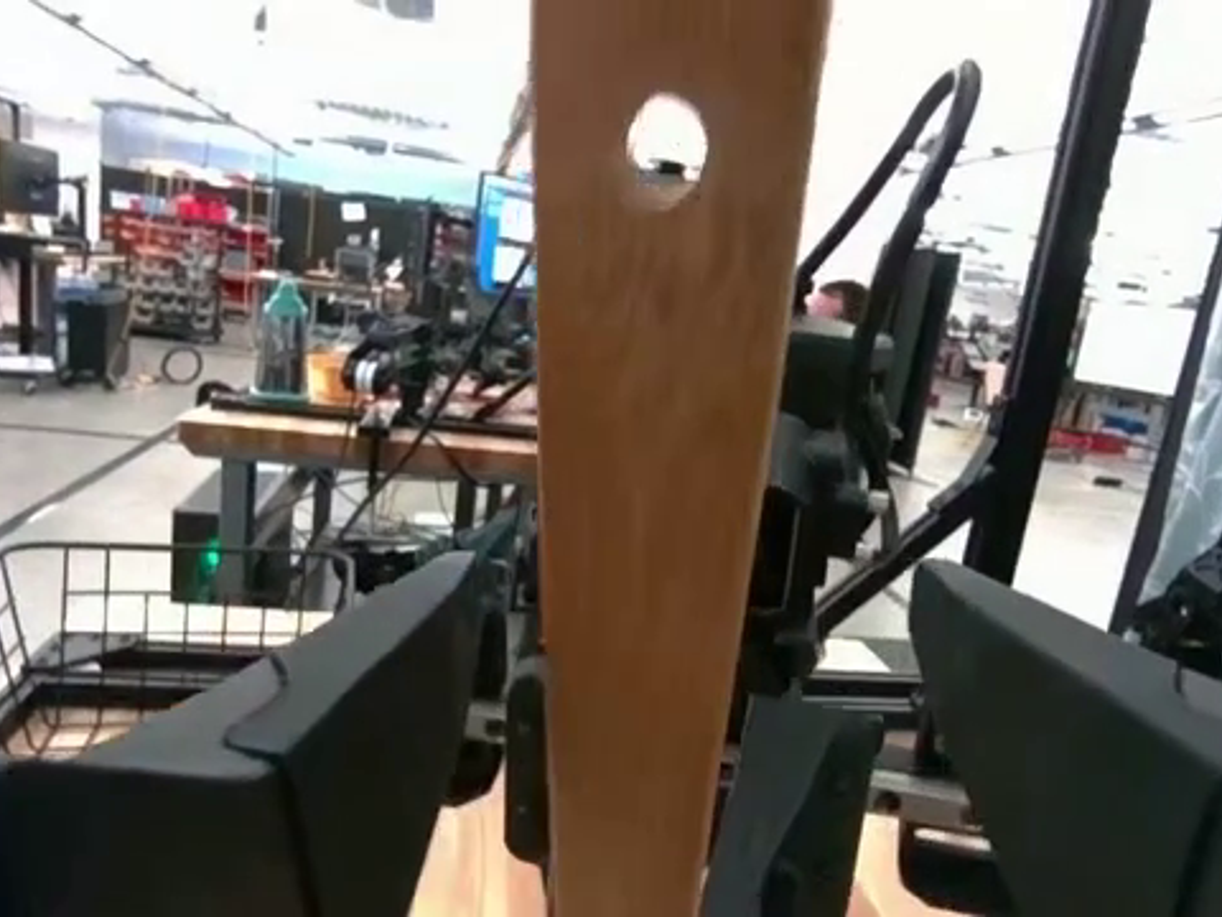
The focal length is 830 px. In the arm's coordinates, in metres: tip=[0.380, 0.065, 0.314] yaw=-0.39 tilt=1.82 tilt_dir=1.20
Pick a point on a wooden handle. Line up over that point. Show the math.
Wooden handle: pixel (665, 278)
Where the gripper would land: (679, 821)
Gap right in the image ~ -0.009 m
Gap up in the image ~ -0.028 m (measured parallel to the ground, though from here the point appears above the landing spot)
Image right, in the arm's axes = (cos(yaw), sin(yaw)) = (cos(-0.39), sin(-0.39)) = (0.925, -0.380)
Image up, in the arm's axes = (-sin(yaw), cos(yaw)) = (0.380, 0.925)
Move = gap right * image right + gap up * image up = -0.009 * (0.925, -0.380) + (-0.028) * (0.380, 0.925) = (-0.019, -0.022) m
New position = tip + move = (0.380, 0.065) + (-0.019, -0.022) = (0.361, 0.043) m
Distance to move = sqrt((-0.019)**2 + (-0.022)**2) = 0.029 m
Already lined up (within 0.02 m)? 0.029 >= 0.02, so no
